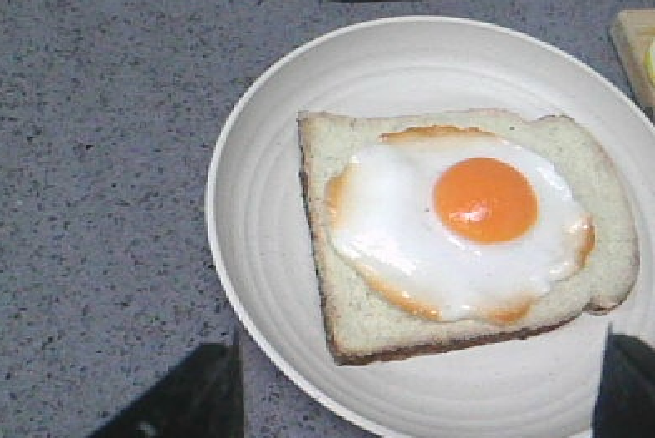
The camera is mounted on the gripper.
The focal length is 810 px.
Quick one: is the sandwich at pixel (x=458, y=230) under 20 cm wide?
Answer:
Yep.
